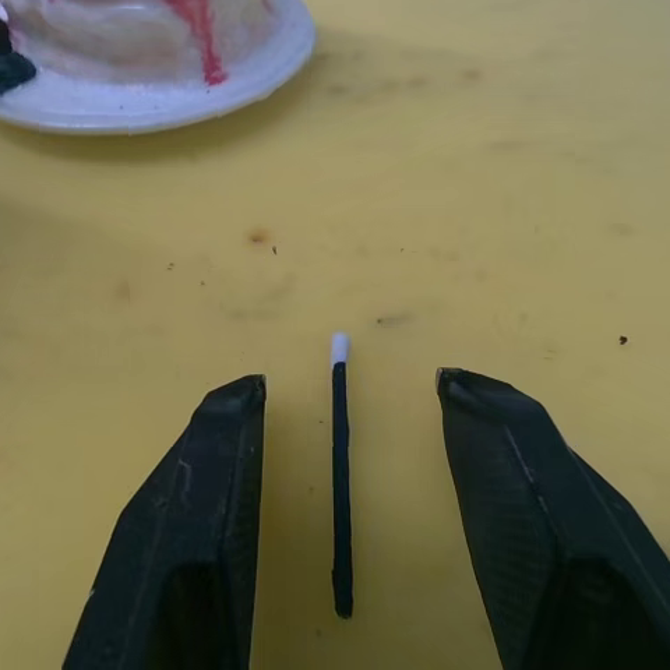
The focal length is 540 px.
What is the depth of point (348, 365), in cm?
11.5
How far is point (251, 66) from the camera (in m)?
0.167
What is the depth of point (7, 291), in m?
0.126
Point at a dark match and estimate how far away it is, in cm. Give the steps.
Pixel: (338, 475)
Edges: (341, 332), (343, 617)
Span in the image = √((343 − 341)² + (617 − 332)²) = 285 px
Physical span ≈ 5.6 cm
Distance from the camera = focal length × physical span / span in the image = 540 × 5.6 / 285 = 10.6 cm
